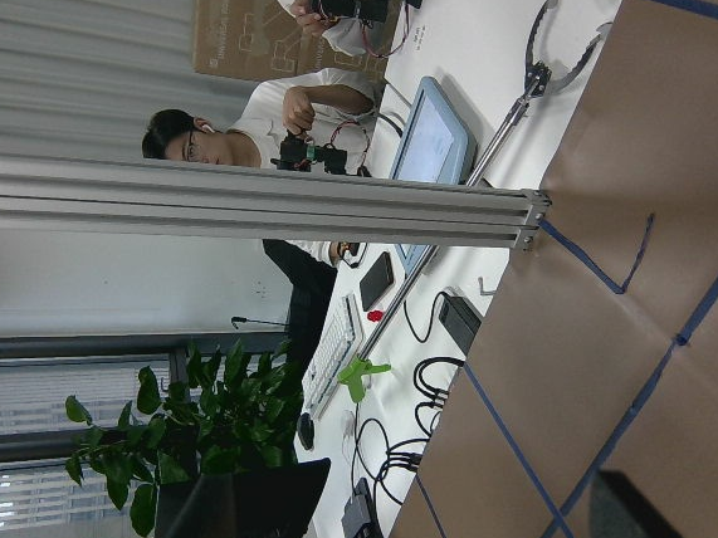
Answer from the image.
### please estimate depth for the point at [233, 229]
~0.541 m

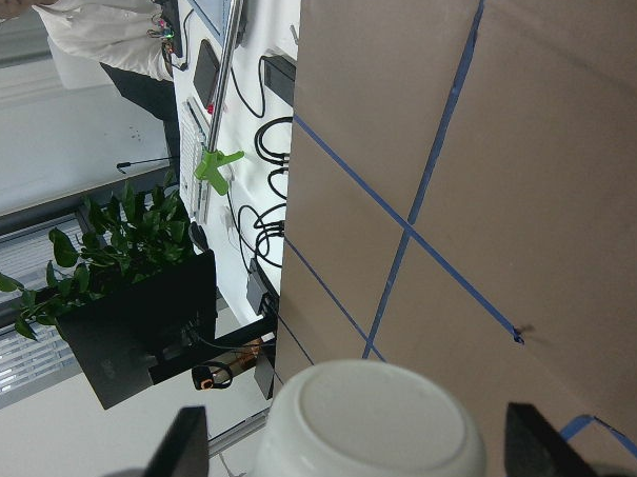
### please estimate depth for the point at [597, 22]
~0.302 m

